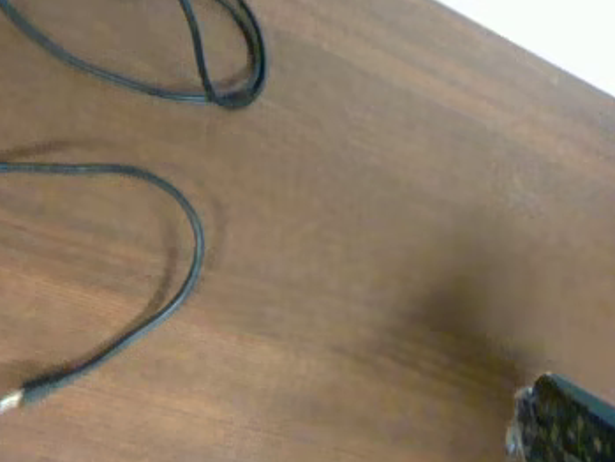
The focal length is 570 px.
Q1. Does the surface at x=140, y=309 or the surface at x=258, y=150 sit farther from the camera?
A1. the surface at x=258, y=150

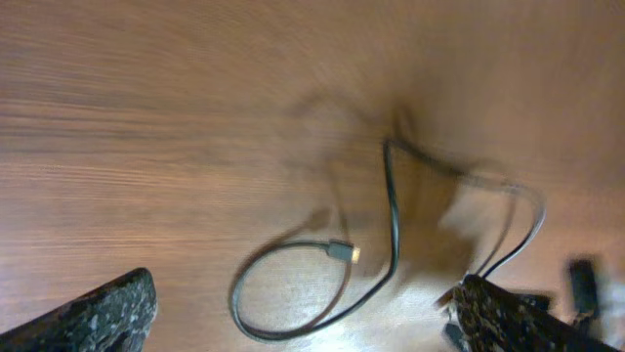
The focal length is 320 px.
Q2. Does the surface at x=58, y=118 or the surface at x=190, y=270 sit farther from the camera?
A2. the surface at x=190, y=270

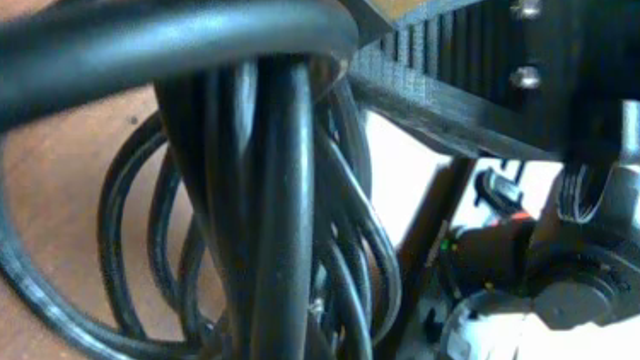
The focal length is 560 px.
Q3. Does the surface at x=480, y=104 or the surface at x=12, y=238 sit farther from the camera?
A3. the surface at x=12, y=238

